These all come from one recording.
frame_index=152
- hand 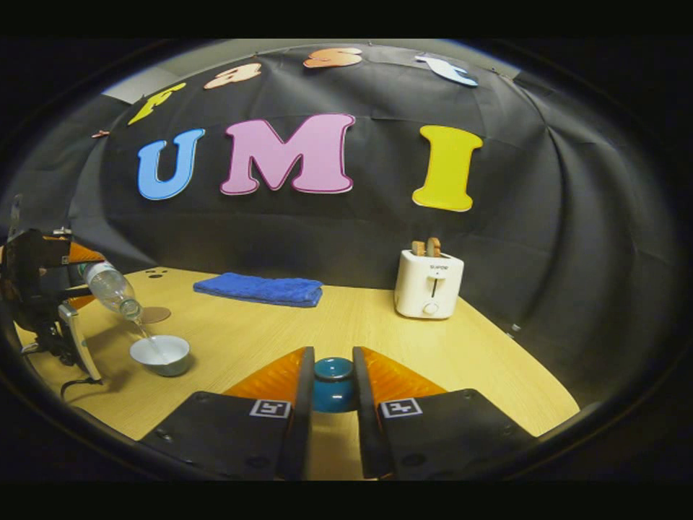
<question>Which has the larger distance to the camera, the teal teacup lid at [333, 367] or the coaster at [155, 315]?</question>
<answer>the coaster</answer>
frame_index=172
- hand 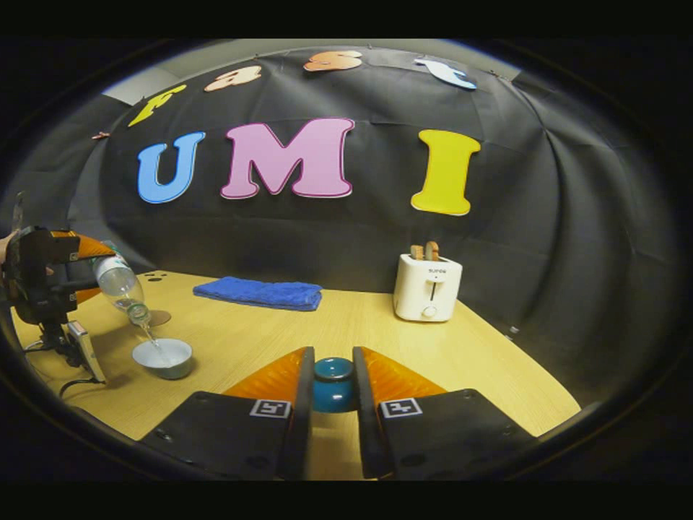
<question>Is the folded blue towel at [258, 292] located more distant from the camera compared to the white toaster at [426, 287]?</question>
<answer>yes</answer>
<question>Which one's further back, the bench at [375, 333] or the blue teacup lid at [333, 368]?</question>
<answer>the bench</answer>
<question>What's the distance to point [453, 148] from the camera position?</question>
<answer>about 0.47m</answer>
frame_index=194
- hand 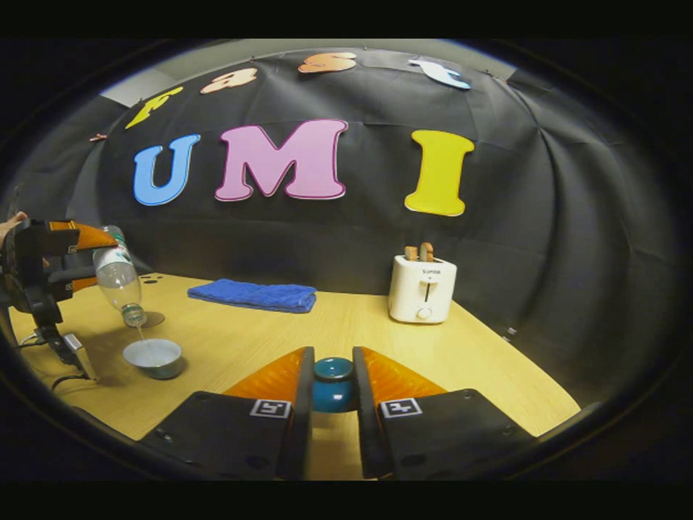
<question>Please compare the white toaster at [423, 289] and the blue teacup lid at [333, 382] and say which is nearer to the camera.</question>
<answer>the blue teacup lid</answer>
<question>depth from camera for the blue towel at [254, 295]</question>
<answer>about 0.51m</answer>
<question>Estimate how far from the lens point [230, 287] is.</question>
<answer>about 0.57m</answer>
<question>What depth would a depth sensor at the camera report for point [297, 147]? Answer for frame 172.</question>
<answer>about 0.50m</answer>
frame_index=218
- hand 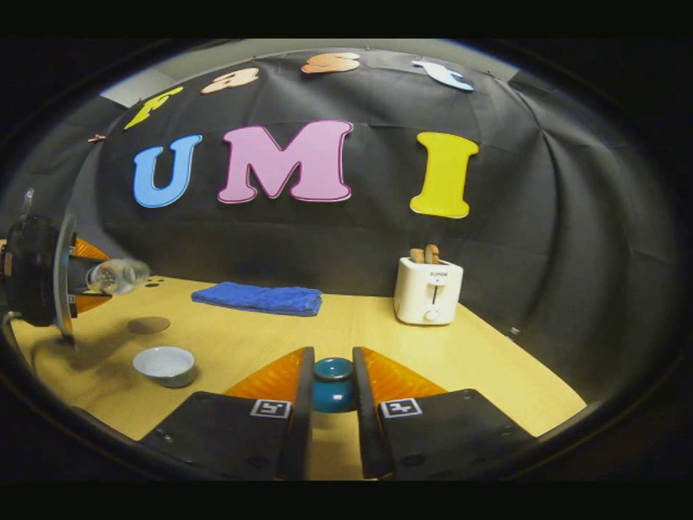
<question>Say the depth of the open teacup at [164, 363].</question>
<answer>about 0.17m</answer>
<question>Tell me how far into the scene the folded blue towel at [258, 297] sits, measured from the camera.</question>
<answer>about 0.52m</answer>
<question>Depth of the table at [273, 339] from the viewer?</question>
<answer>about 0.34m</answer>
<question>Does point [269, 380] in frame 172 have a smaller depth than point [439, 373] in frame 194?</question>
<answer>yes</answer>
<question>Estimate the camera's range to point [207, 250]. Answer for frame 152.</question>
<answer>about 0.63m</answer>
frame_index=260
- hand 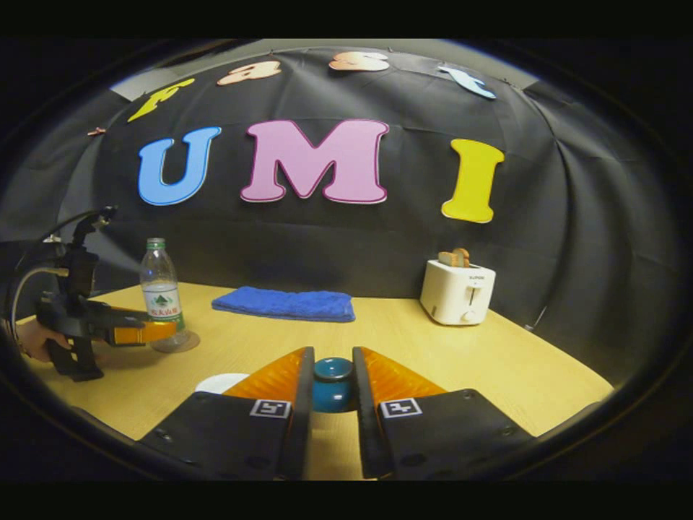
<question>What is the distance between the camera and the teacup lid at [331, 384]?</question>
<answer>about 0.11m</answer>
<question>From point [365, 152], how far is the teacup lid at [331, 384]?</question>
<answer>about 0.56m</answer>
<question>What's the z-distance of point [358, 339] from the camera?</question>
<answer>about 0.39m</answer>
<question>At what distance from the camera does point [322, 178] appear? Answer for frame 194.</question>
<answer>about 0.53m</answer>
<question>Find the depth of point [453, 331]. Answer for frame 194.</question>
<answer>about 0.39m</answer>
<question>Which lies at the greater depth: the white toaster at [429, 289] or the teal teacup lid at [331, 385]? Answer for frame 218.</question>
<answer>the white toaster</answer>
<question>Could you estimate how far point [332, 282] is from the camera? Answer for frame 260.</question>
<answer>about 0.62m</answer>
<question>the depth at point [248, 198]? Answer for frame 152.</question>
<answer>about 0.56m</answer>
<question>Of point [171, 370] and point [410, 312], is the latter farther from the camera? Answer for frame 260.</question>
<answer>yes</answer>
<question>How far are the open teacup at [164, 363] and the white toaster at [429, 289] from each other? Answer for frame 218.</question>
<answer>about 0.48m</answer>
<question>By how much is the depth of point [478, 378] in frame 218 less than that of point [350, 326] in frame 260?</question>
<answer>0.22m</answer>
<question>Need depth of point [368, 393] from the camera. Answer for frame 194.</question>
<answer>about 0.08m</answer>
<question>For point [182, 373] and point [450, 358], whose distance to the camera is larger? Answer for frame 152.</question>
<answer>point [450, 358]</answer>
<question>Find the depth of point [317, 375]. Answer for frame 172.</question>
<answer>about 0.11m</answer>
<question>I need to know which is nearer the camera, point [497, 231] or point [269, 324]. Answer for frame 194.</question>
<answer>point [269, 324]</answer>
